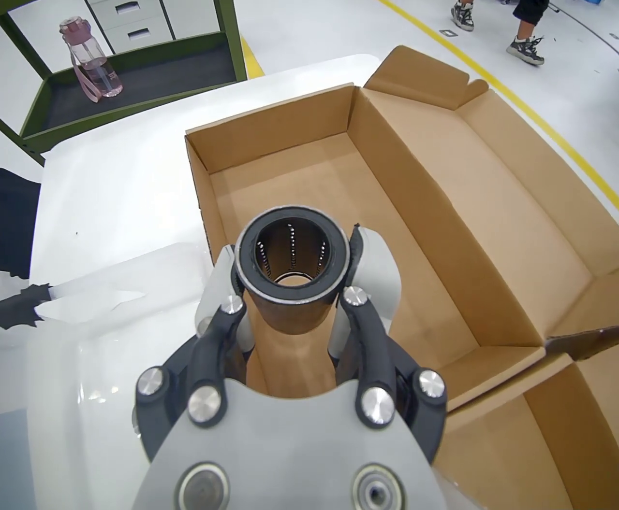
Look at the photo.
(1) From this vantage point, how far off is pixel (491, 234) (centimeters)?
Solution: 19.3
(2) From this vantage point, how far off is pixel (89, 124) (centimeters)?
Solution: 57.3
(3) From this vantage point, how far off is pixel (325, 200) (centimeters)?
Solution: 28.1
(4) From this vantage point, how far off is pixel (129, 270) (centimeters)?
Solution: 15.9
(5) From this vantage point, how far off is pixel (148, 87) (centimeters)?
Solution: 69.5
